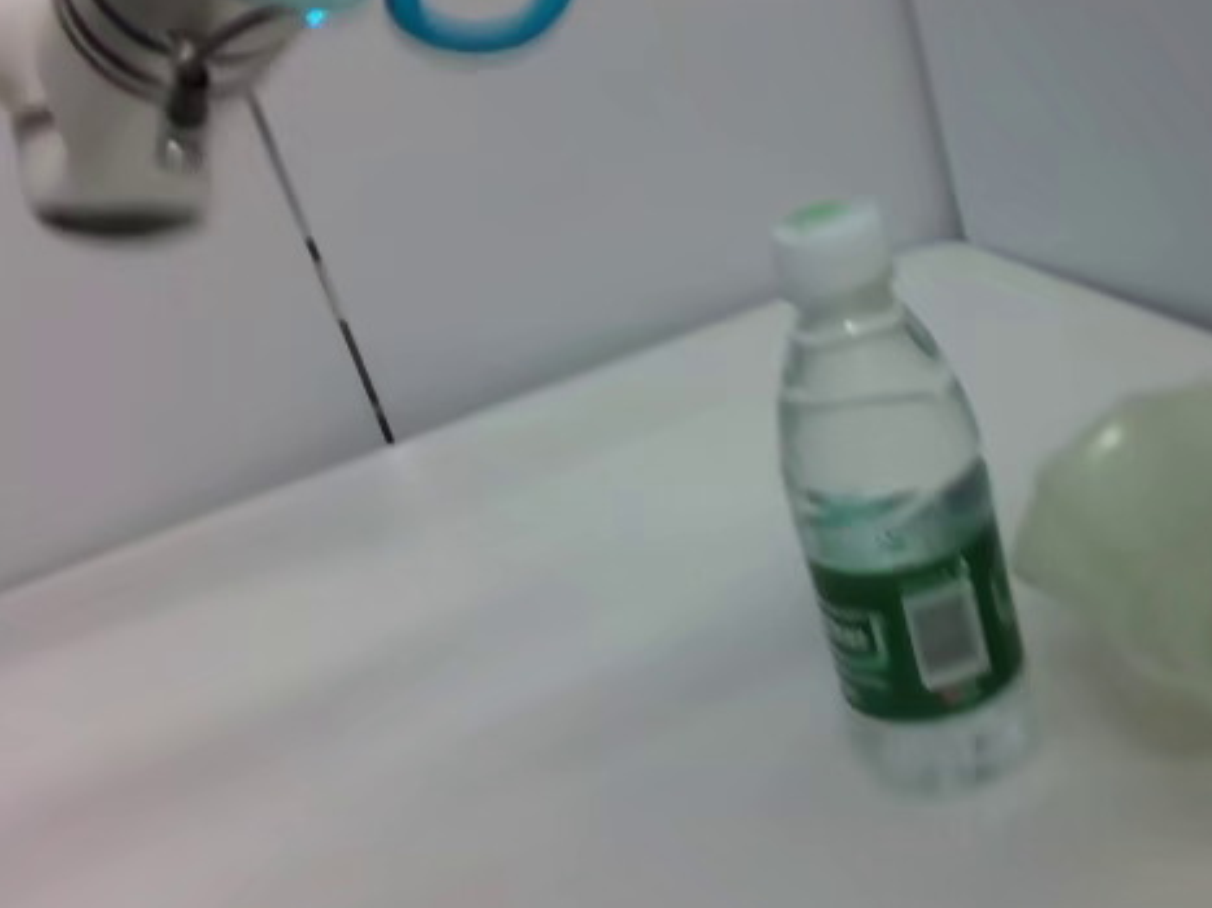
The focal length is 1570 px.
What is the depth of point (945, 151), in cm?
92.8
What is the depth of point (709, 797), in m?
0.505
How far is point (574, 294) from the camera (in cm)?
88.4
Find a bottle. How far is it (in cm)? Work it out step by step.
Location: (881, 444)
Edges: (819, 209), (964, 785)
Size in the image = sqrt((964 - 819)**2 + (785 - 209)**2) = 594 px
True size ~ 17.9 cm
Distance = focal length * true size / size in the image = 1570 * 17.9 / 594 = 47.3 cm
